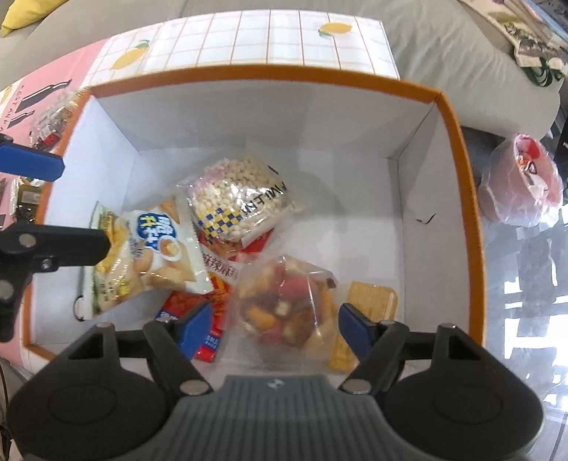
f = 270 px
How far is the yellow cracker packet at pixel (373,300) from me, looking through this camera?
[A] 18.9 centimetres
[B] 8.6 centimetres
[C] 12.7 centimetres
Answer: A
Calculate the distance from the yellow cracker packet at pixel (373,300) to the spot at (460,343).
[A] 12.2 centimetres
[B] 6.0 centimetres
Answer: A
Please report the distance between the lens and the spot at (447,228).
[A] 17.5 centimetres
[B] 40.9 centimetres
[C] 26.7 centimetres
Answer: A
distance from camera to the spot at (417,300)?
[A] 21.0 centimetres
[B] 50.7 centimetres
[C] 13.5 centimetres
[D] 32.6 centimetres
Answer: A
Estimate how far from the lens the spot at (467,166) is.
[A] 15.3 centimetres
[B] 8.4 centimetres
[C] 4.6 centimetres
[D] 27.9 centimetres
Answer: A
